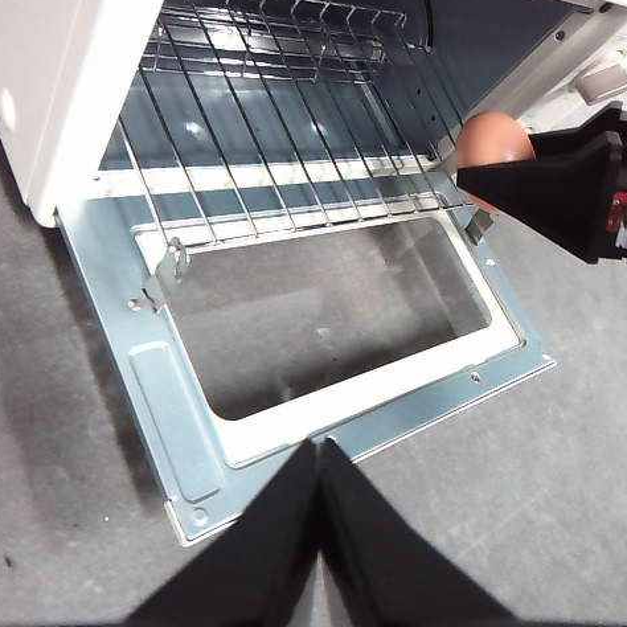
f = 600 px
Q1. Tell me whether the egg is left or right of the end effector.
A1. My answer: right.

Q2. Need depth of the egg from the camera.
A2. I'd estimate 335 millimetres.

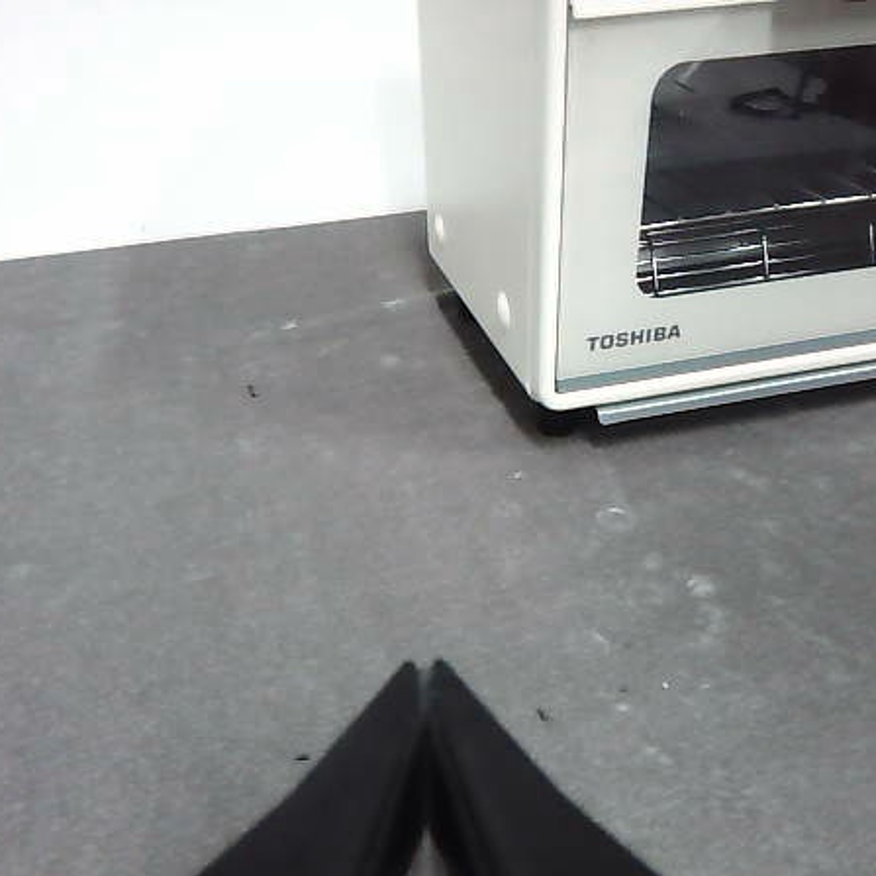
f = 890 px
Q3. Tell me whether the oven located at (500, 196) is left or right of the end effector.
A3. My answer: right.

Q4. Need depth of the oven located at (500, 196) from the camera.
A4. I'd estimate 378 millimetres.

